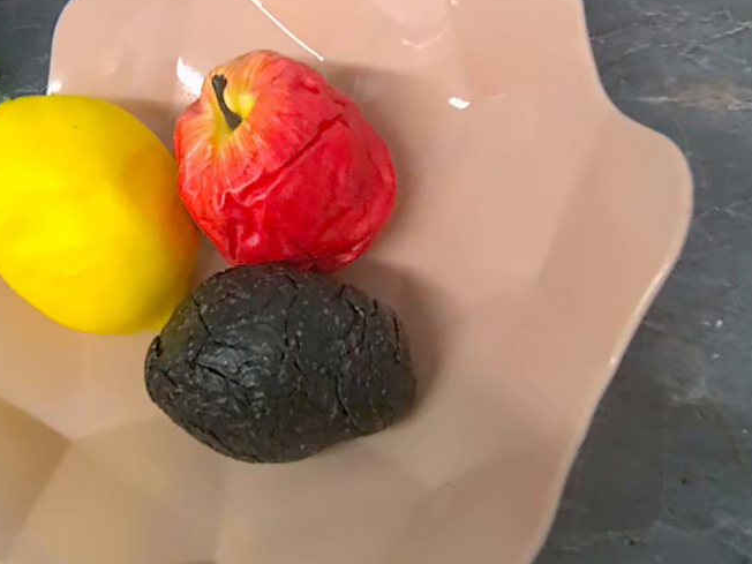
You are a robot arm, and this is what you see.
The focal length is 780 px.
Which way in the image should the lemon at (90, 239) be dragged so it ends up nearer the avocado, left or right?
Answer: right
Compared with panning right, does panning the camera left carry less or more chance of the lemon blocking the middle of the view?
Answer: more
